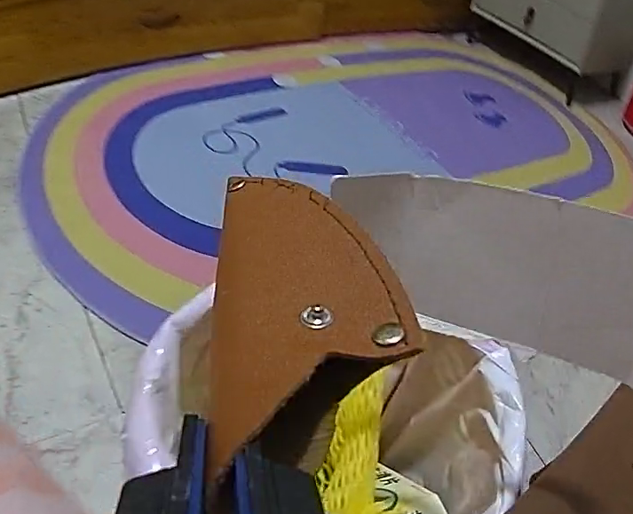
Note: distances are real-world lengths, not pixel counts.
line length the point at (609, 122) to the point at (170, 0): 126.8 cm.
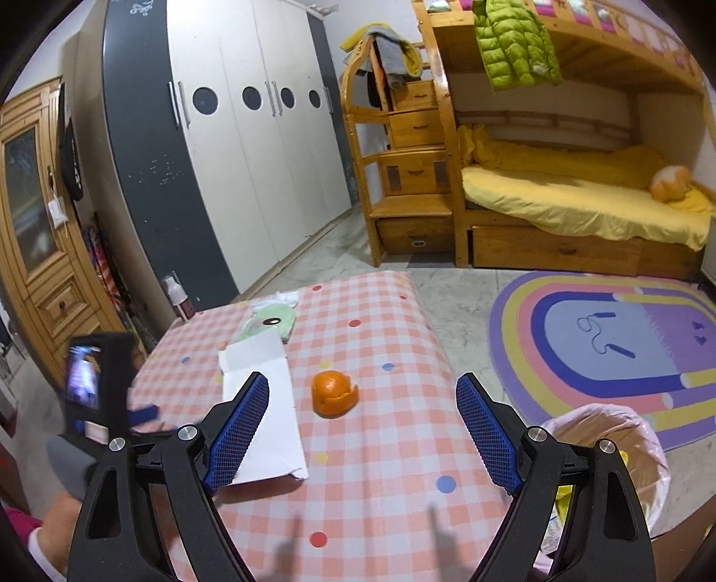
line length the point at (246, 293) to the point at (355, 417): 134.6 cm.
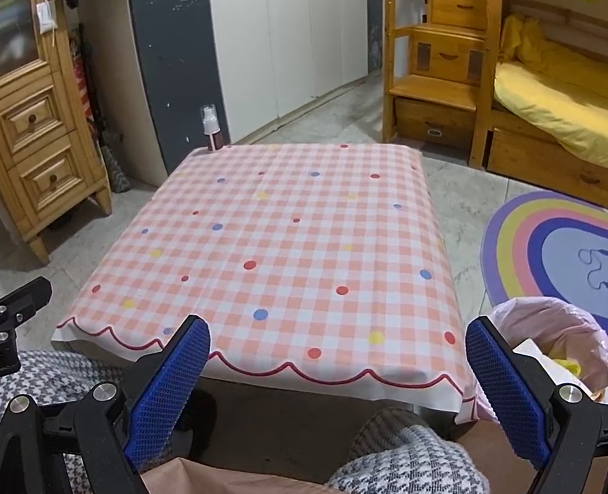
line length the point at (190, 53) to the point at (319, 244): 118.4 cm.
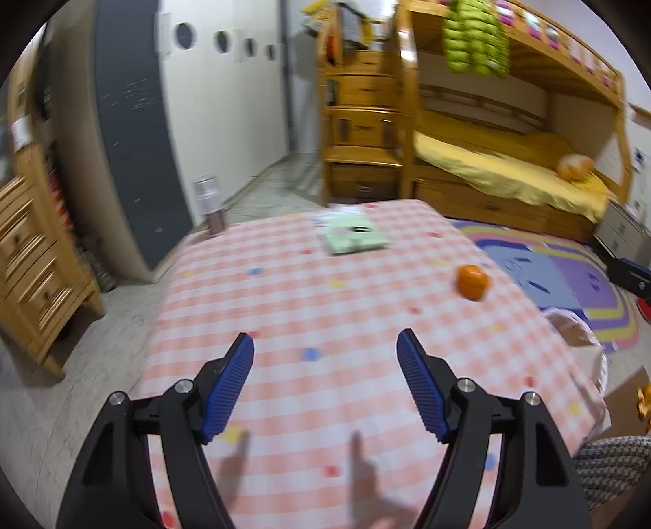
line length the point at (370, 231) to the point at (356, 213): 6.8 cm.
